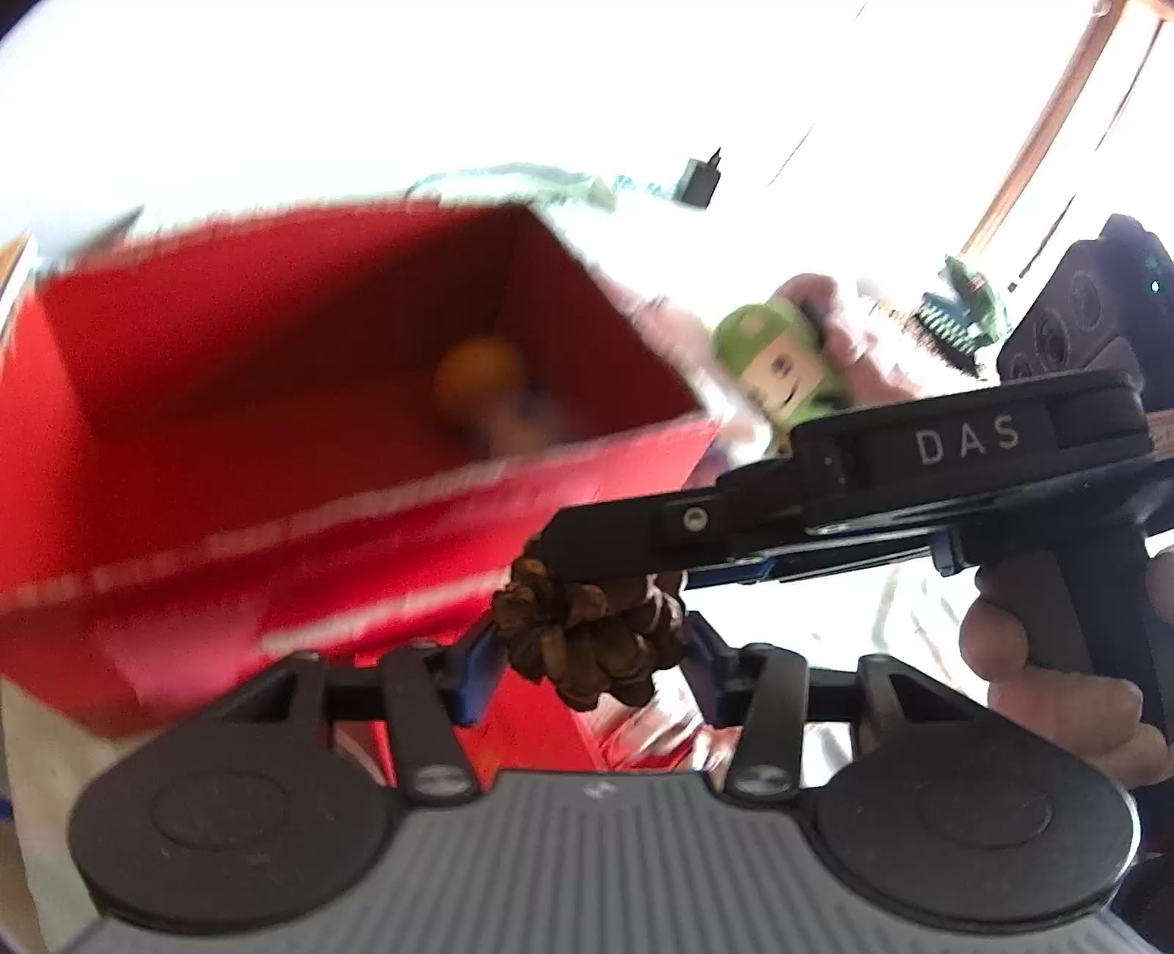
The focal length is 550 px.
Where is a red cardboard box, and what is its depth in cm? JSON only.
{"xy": [234, 478], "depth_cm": 26.1}
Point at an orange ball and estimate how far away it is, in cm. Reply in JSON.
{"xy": [483, 369], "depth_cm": 30.1}
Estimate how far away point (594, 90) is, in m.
0.530
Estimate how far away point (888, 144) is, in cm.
80.3
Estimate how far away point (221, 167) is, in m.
0.430
